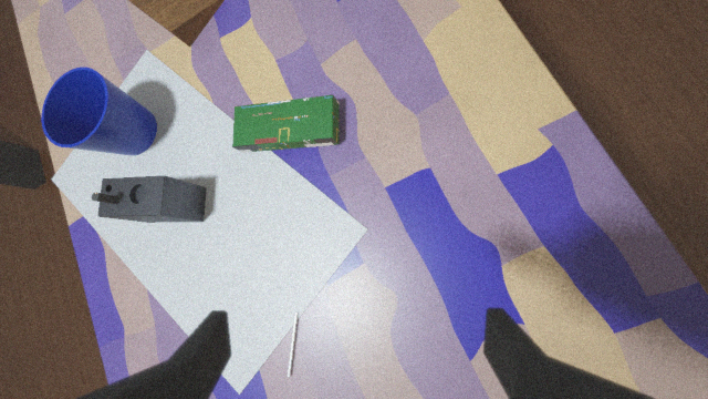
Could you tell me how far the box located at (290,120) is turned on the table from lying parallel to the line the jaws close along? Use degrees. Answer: 1
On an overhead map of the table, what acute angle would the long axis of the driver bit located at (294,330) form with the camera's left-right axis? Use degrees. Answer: 84
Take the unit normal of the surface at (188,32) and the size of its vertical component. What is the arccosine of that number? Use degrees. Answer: 90
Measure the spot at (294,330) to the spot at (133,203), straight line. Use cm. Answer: 20
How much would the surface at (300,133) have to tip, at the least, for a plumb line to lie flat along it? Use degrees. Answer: 90
